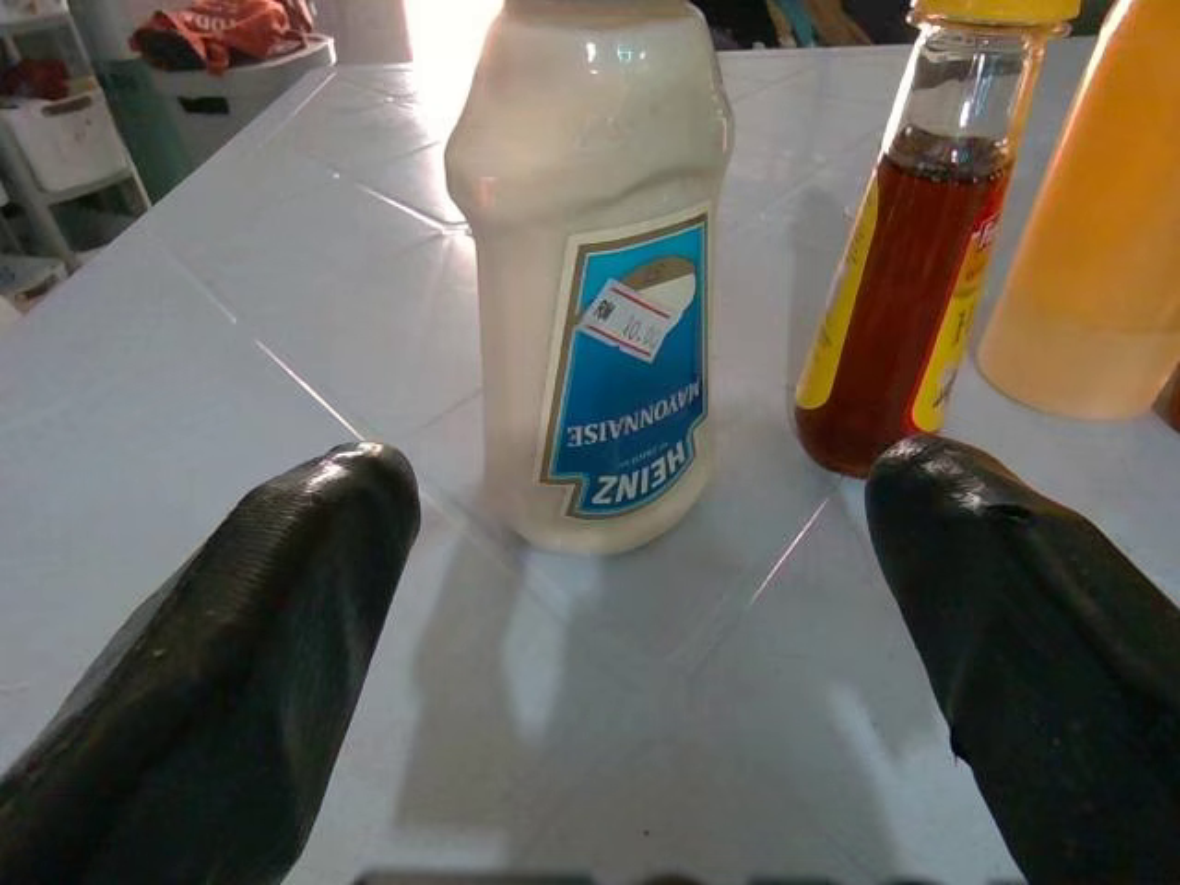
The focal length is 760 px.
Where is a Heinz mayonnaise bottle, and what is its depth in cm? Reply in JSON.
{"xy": [596, 277], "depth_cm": 13.6}
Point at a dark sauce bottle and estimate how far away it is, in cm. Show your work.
Position in the image: (906, 277)
Endpoints: (860, 204), (991, 248)
Apparent size = sqrt((991 - 860)^2 + (248 - 204)^2) = 138 px
Actual size: about 3.1 cm
Depth = focal length * actual size / apparent size = 760 * 3.1 / 138 = 17.1 cm
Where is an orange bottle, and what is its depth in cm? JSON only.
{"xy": [1096, 203], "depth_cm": 20.4}
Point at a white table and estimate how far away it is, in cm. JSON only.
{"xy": [224, 312], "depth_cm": 30.7}
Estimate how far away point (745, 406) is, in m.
0.242
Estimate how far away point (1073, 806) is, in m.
0.065
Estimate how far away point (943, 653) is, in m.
0.084
